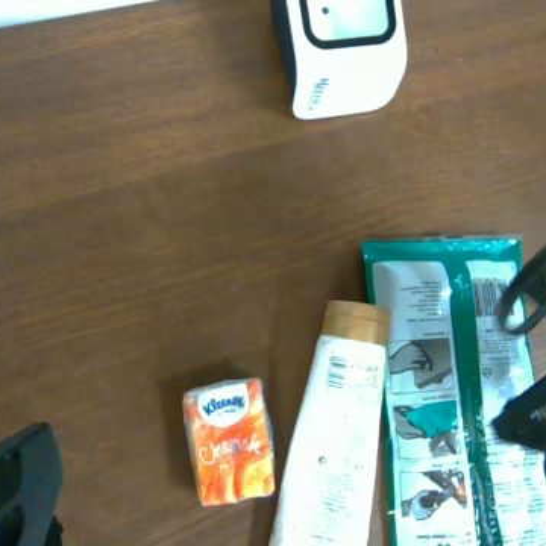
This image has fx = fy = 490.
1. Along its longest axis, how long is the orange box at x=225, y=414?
0.079 meters
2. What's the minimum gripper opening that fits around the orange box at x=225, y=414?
0.054 meters
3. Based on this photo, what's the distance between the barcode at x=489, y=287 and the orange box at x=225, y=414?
0.229 meters
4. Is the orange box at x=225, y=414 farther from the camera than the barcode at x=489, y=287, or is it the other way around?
The barcode
